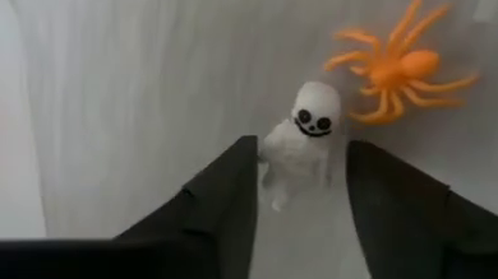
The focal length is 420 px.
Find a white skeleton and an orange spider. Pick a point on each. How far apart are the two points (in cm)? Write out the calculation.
White skeleton: at (295, 148), depth ≈ 10.6 cm
Orange spider: at (397, 68), depth ≈ 10.0 cm
Difference in the image plane ≈ 3.2 cm
Depth difference = 10.6 - 10.0 = 0.6 cm
Total distance = √(difference in the image plane² + depth difference²) = √(3.2² + 0.6²) = 3.3 cm
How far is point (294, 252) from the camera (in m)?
0.125
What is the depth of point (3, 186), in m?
0.147
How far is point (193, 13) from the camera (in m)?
0.110
